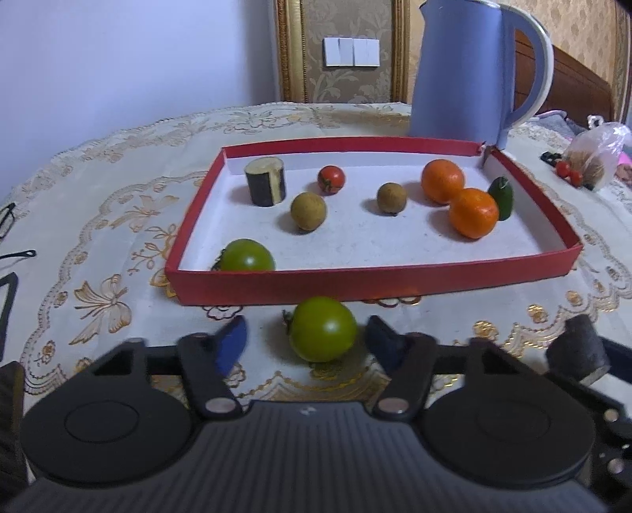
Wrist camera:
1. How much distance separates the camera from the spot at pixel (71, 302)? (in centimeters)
18.1 cm
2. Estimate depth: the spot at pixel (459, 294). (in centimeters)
18.1 cm
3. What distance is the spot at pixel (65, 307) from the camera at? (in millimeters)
178 mm
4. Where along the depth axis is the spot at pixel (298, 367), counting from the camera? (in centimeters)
15.1 cm
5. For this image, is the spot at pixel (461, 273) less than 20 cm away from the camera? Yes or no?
yes
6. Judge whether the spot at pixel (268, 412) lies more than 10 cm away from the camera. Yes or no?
no
